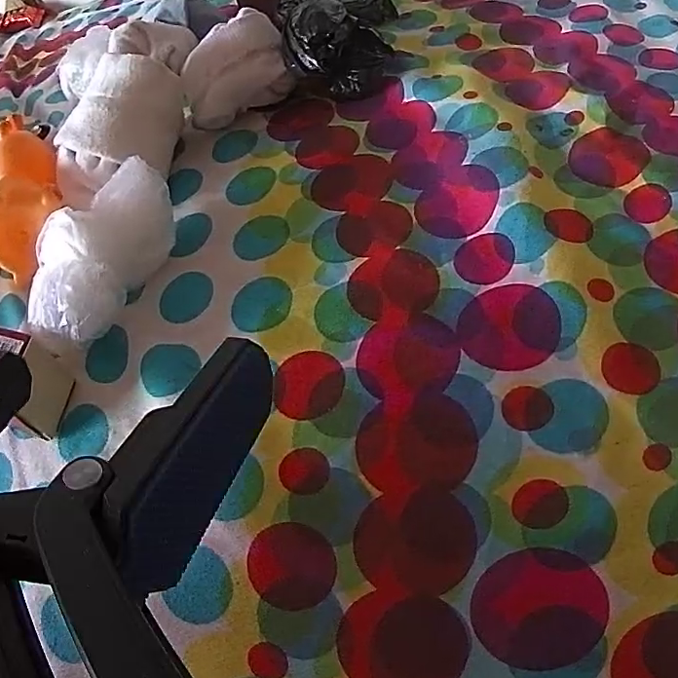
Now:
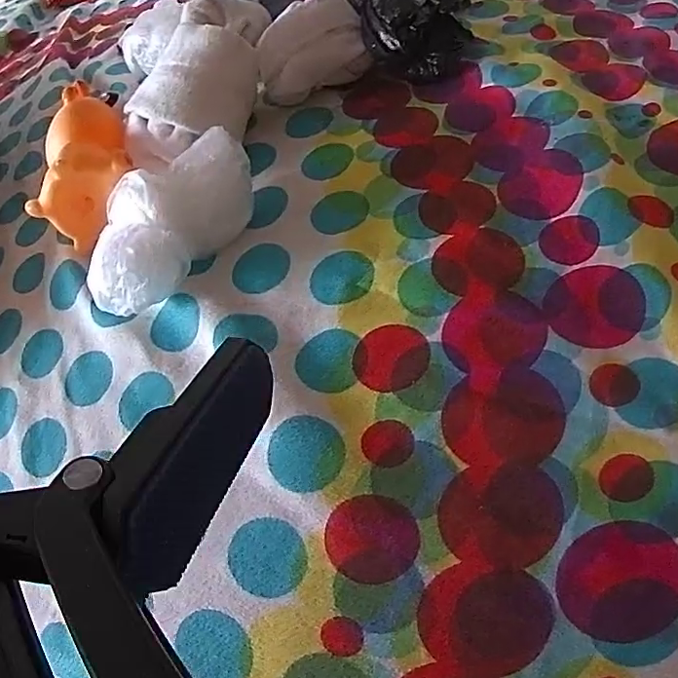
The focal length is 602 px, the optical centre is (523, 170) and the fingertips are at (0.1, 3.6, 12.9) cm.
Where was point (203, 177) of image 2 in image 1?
[126, 208]
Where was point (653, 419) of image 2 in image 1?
[568, 443]
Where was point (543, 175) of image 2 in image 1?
[460, 192]
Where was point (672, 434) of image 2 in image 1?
[588, 458]
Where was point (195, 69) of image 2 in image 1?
[118, 100]
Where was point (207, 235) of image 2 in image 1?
[135, 266]
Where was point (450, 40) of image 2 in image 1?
[369, 56]
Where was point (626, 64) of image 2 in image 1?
[551, 71]
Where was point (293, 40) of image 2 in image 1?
[216, 64]
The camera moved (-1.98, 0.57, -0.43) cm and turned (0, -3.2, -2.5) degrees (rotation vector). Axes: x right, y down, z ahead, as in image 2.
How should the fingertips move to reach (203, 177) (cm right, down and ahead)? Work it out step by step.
In image 1: (126, 208)
Lens distortion: too large to triangulate
Depth by eye ≈ 20.3 cm
Right of the camera ≈ -12.1 cm
Down from the camera ≈ 0.3 cm
From the fingertips = (right, down, depth) - fingertips = (-12.1, 0.3, 20.3) - (0.1, 3.6, 12.9) = (-12.2, -3.3, 7.4) cm
If I closed now, would that point be between the fingertips? no
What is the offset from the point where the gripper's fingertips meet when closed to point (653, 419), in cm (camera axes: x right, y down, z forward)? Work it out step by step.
In image 1: (568, 443)
Lens distortion: too large to triangulate
Depth by eye ≈ 16.4 cm
Right of the camera ≈ 3.8 cm
Down from the camera ≈ 7.4 cm
From the fingertips = (right, down, depth) - fingertips = (3.8, 7.4, 16.4) - (0.1, 3.6, 12.9) = (3.7, 3.8, 3.5) cm
If I closed now, would that point be between the fingertips? no
